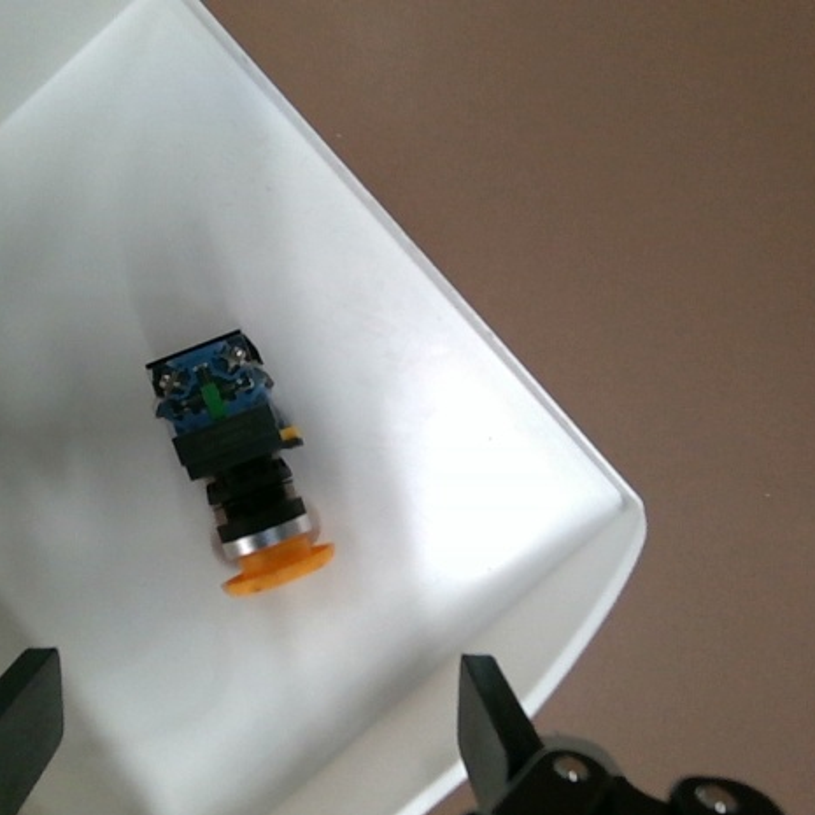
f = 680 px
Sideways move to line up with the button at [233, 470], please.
left by 1.3 cm

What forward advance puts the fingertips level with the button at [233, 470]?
approx. 5.6 cm

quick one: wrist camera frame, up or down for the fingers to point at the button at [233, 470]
up

